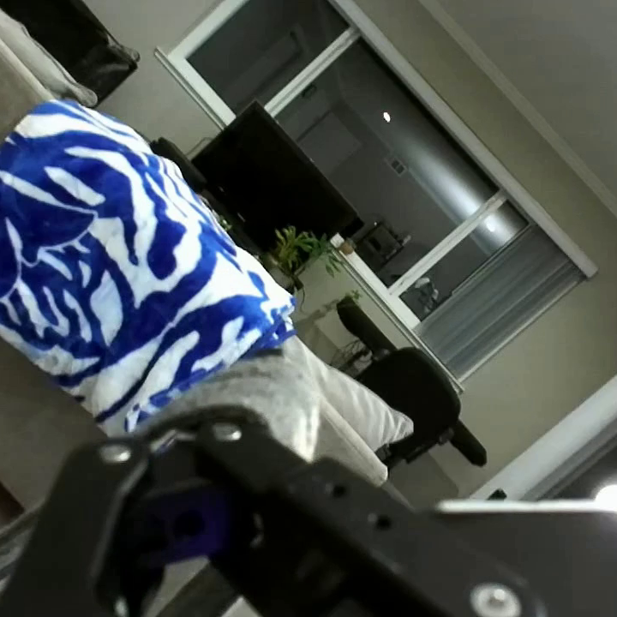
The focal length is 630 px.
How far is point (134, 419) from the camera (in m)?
1.123
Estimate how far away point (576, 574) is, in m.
0.084
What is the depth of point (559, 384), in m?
4.113
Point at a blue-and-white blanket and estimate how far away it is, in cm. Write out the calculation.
Location: (74, 247)
Edge pixels: (32, 360), (191, 190)
Apparent span = sqrt((191 - 32)**2 + (360 - 190)**2) = 233 px
Physical span ~ 43.7 cm
Depth = focal length * physical span / apparent span = 630 * 43.7 / 233 = 118.2 cm
